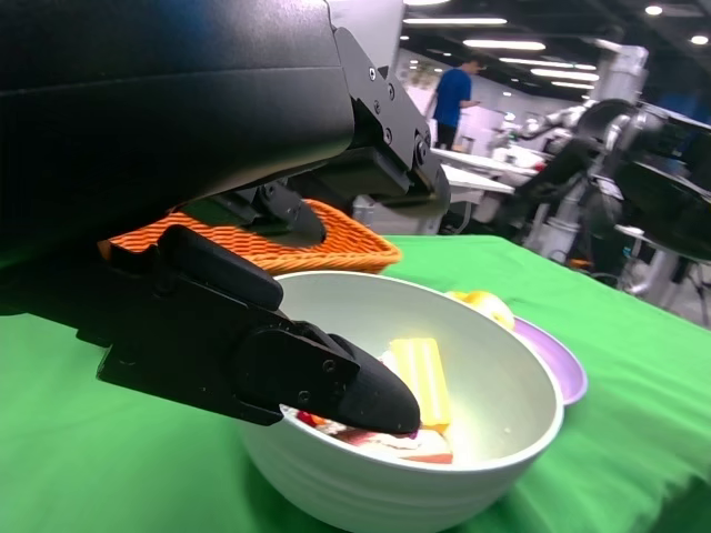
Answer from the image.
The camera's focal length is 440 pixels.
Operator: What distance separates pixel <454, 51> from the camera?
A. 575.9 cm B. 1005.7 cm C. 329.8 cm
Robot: A.
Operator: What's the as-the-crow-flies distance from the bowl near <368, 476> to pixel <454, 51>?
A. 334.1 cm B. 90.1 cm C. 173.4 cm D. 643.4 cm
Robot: D.
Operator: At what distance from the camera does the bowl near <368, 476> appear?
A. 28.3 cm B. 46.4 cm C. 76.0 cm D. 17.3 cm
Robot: D.
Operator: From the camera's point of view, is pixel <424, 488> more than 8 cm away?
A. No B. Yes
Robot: B.
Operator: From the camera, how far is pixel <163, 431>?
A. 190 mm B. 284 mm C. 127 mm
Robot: B.
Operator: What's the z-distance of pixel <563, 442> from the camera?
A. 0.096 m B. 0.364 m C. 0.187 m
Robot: B.
